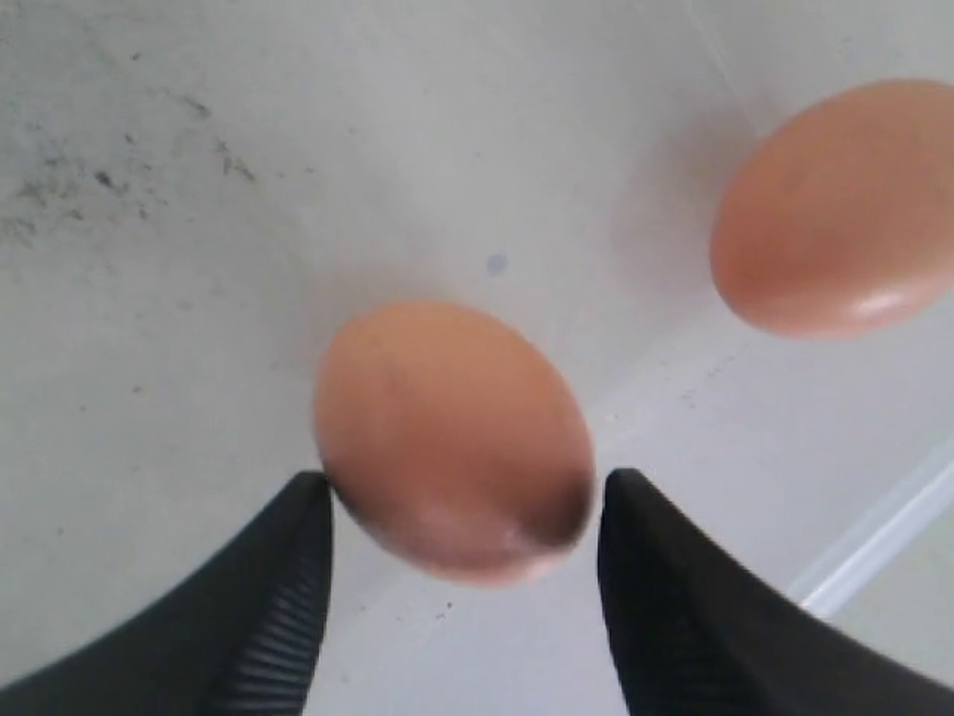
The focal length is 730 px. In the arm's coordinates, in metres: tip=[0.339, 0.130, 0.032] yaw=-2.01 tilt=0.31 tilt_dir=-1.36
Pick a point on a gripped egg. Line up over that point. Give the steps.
Gripped egg: at (449, 433)
Spot straight below the gripper: (471, 521)
Error right in the image: about -0.006 m
Error up in the image: about 0.018 m
Image right, in the arm's axes = (cos(yaw), sin(yaw)) = (cos(-2.01), sin(-2.01)) = (-0.425, -0.905)
Image up, in the arm's axes = (-sin(yaw), cos(yaw)) = (0.905, -0.425)
Move = error right * image right + error up * image up = -0.006 * (-0.425, -0.905) + 0.018 * (0.905, -0.425) = (0.019, -0.002) m
Target = tip + move = (0.339, 0.130) + (0.019, -0.002) = (0.358, 0.128) m
Distance to move = sqrt(0.019^2 + (-0.002)^2) = 0.019 m
Lined up already (within 0.02 m)? 0.019 < 0.02, so yes
